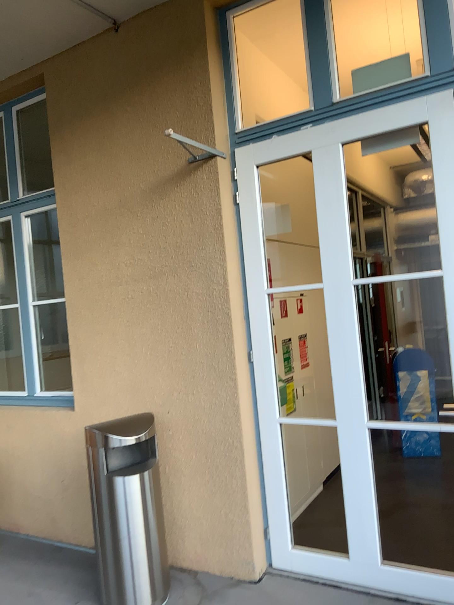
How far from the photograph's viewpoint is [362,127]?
271cm

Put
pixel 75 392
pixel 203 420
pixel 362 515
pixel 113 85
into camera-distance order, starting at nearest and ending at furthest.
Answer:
pixel 362 515 → pixel 203 420 → pixel 113 85 → pixel 75 392

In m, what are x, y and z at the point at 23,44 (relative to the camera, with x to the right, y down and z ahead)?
(-1.38, -1.71, 3.43)

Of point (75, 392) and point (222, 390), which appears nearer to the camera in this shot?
point (222, 390)

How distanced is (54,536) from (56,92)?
3307mm

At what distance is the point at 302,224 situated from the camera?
4629mm

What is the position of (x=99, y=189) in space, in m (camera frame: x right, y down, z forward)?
(-0.88, -0.74, 3.48)

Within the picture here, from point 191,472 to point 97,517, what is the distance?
0.65 metres

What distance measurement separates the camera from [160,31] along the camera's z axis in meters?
3.19

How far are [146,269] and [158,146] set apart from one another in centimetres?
79

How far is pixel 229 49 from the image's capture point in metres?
3.12

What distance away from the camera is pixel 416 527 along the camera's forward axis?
3463 millimetres

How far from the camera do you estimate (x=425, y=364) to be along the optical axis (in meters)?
4.99

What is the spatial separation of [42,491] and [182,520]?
131 cm

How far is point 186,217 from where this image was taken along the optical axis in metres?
3.13

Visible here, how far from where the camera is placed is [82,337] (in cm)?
359

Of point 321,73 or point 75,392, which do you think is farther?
point 75,392

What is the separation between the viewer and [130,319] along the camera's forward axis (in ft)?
11.1

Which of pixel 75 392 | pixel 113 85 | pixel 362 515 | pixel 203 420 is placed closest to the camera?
pixel 362 515

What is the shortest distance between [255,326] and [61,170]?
1870 millimetres

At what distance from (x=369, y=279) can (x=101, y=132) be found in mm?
2067

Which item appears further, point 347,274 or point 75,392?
point 75,392

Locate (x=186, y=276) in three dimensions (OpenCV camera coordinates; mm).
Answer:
(-244, -121, 3131)
